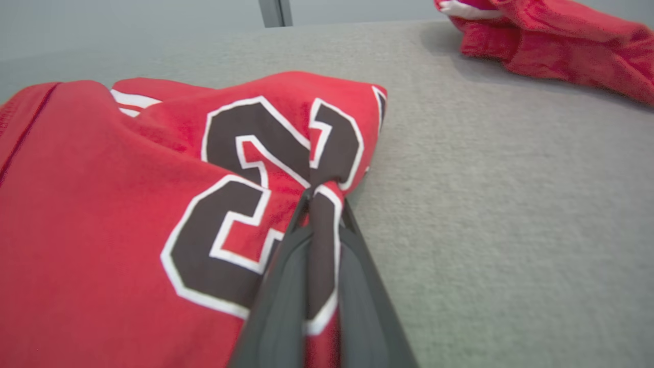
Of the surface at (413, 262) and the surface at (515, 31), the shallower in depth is the surface at (413, 262).
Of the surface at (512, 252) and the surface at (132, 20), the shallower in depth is the surface at (512, 252).
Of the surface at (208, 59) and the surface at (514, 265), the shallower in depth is the surface at (514, 265).
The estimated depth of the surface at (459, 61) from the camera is one hundred ninety-eight millimetres.
